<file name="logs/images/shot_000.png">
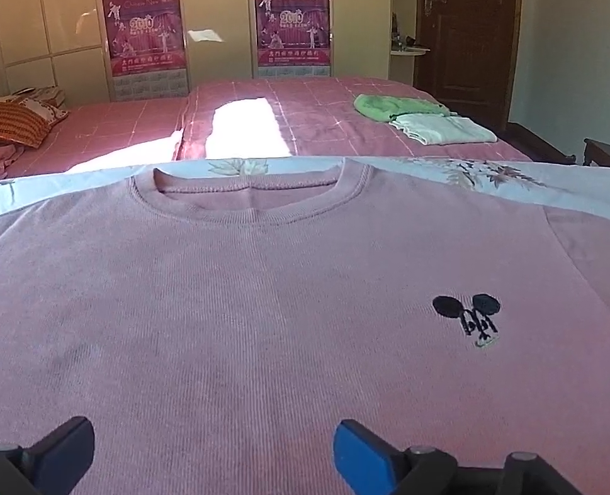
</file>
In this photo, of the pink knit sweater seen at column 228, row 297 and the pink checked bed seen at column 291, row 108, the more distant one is the pink checked bed.
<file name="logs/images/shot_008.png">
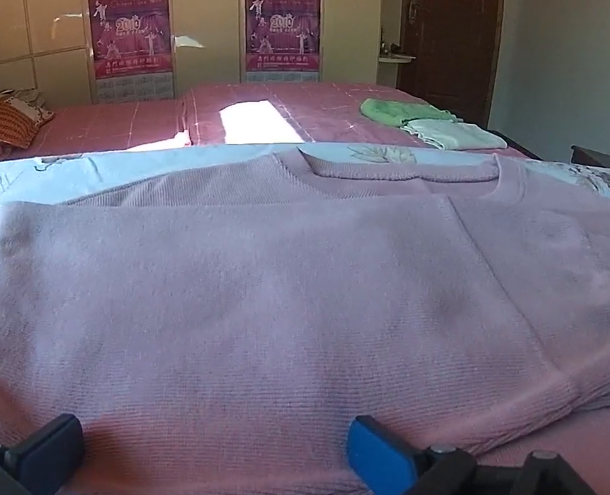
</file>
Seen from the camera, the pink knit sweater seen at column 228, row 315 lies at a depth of 0.6 feet.
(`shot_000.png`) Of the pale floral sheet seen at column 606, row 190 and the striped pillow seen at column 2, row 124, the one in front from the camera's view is the pale floral sheet.
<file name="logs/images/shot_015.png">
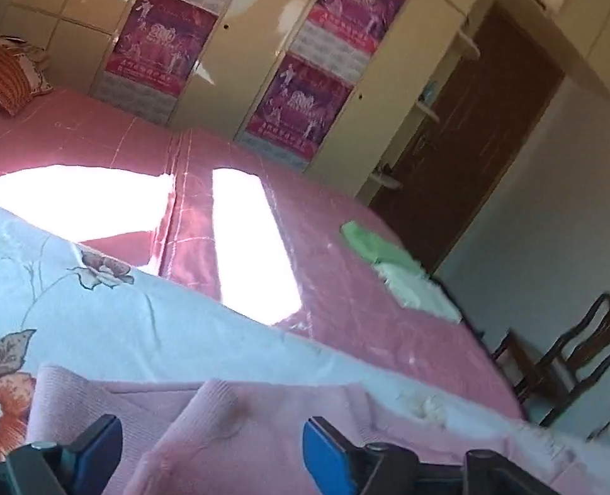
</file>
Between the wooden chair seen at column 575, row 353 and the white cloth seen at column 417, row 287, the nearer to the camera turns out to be the white cloth.
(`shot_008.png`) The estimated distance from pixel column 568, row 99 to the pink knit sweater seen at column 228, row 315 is 10.1 feet.
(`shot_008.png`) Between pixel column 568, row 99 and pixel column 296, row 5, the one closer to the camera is pixel column 296, row 5.
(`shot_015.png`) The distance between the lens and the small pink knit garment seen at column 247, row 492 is 0.6 feet.
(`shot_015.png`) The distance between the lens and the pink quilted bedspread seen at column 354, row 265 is 4.3 feet.
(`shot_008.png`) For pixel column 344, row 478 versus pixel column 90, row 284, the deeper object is pixel column 90, row 284.
